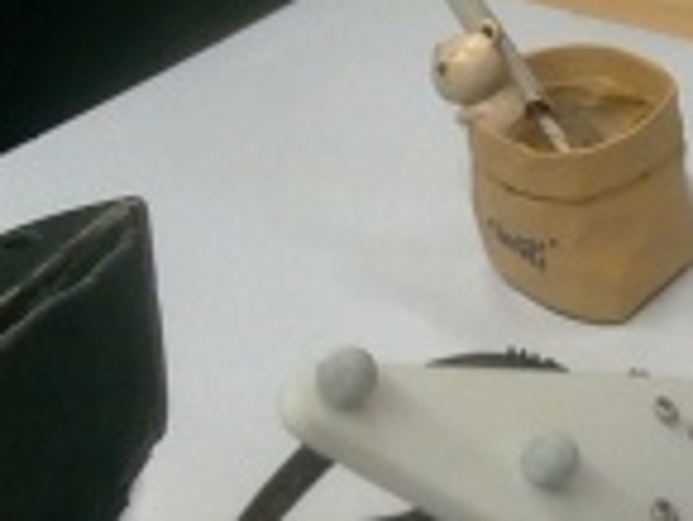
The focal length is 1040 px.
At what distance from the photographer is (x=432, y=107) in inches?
20.94

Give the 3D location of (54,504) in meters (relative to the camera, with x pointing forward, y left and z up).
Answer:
(0.079, 0.020, -0.017)

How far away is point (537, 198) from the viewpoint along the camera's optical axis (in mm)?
343

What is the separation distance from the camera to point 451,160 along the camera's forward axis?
488 mm

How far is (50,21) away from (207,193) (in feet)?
1.787

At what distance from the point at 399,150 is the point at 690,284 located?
0.182m

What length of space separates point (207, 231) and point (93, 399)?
0.419m

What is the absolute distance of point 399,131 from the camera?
52.3 cm

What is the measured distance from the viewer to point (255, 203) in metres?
0.507

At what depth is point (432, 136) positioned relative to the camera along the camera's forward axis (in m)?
0.511

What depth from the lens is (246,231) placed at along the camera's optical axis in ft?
1.604

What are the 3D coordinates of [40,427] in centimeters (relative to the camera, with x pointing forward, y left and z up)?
(7.7, 2.0, -1.1)

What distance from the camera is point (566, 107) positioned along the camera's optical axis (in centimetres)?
38.6

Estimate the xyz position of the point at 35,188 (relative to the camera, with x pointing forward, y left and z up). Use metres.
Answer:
(0.583, 0.157, 0.039)

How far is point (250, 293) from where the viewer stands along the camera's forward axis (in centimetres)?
45.0
